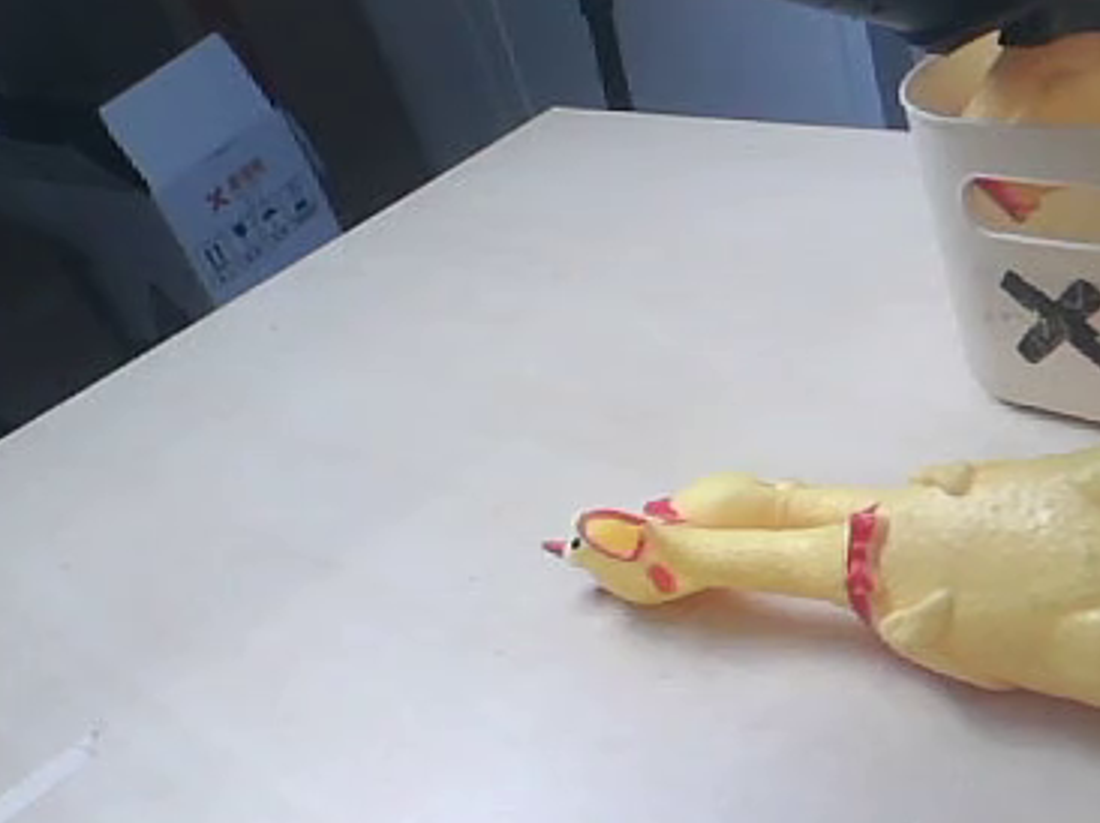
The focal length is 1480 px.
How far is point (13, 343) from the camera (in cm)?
201.8
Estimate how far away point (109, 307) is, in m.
2.077
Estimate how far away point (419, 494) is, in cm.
77.9
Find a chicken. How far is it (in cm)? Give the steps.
Location: (1080, 575)
Edges: (1047, 458), (1047, 692)
Size in the image = 692 − 458 = 234 px
Physical size ≈ 7.9 cm
Depth = focal length × physical size / size in the image = 1480 × 7.9 / 234 = 50.0 cm
